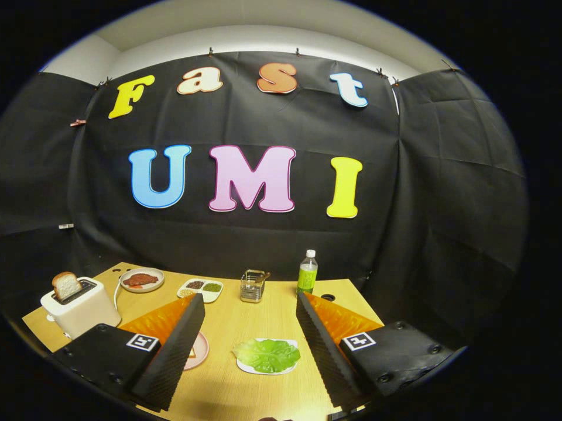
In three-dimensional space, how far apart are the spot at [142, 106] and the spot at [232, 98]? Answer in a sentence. A string stretched from the spot at [142, 106] to the spot at [232, 98] would measure 50.9 centimeters.
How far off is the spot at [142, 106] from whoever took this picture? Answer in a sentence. The spot at [142, 106] has a depth from the camera of 67.8 centimeters.
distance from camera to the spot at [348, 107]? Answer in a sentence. The distance between the lens and the spot at [348, 107] is 79.1 centimeters.
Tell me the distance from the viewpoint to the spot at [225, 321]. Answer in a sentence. The estimated depth of the spot at [225, 321] from the camera is 48.3 centimeters.
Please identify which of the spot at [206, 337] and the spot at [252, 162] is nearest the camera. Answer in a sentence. Of the spot at [206, 337] and the spot at [252, 162], the lower depth value goes to the spot at [206, 337].
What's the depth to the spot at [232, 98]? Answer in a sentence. From where the picture was taken, the spot at [232, 98] is about 73.1 centimeters away.
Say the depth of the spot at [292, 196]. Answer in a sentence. In camera coordinates, the spot at [292, 196] has a depth of 82.4 centimeters.
